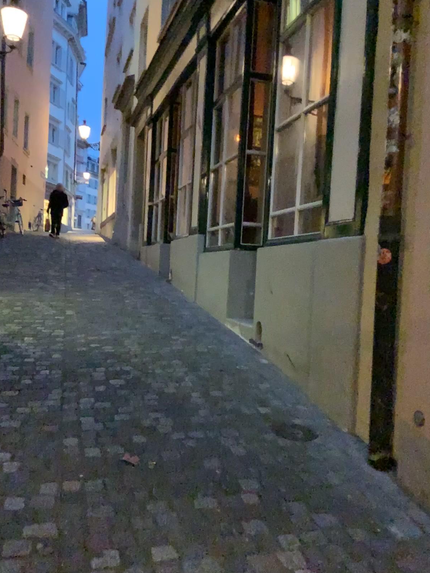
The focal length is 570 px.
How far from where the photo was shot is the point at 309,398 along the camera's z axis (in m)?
3.73

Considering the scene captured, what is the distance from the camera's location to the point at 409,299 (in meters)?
2.74

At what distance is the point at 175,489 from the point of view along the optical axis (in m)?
2.51

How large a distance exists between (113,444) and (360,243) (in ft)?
5.66

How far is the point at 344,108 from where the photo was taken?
11.8 feet

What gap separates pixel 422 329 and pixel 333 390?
0.99 metres

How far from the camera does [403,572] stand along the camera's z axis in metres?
2.07

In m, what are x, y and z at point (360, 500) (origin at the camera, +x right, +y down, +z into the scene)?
(0.66, 0.97, 2.55)

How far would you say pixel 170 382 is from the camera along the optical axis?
388 cm

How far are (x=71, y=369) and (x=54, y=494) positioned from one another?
5.71 feet

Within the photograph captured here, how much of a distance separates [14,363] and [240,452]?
198cm

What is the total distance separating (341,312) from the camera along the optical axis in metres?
3.41

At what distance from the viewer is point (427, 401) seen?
8.36 feet

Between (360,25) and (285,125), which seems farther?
(285,125)

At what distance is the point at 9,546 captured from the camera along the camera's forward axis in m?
2.01

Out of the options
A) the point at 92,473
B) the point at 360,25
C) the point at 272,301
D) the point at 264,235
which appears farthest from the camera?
the point at 264,235

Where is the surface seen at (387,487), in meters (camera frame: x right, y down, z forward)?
(0.82, 0.95, 2.68)

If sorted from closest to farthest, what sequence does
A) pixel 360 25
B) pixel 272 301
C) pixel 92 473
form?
1. pixel 92 473
2. pixel 360 25
3. pixel 272 301

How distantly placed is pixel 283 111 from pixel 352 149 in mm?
1558

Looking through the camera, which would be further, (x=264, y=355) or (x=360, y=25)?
(x=264, y=355)

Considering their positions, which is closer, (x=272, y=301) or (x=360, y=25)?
(x=360, y=25)

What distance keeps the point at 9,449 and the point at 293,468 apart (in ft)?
4.55

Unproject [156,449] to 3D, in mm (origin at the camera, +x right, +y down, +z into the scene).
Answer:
(-295, 828, 2889)
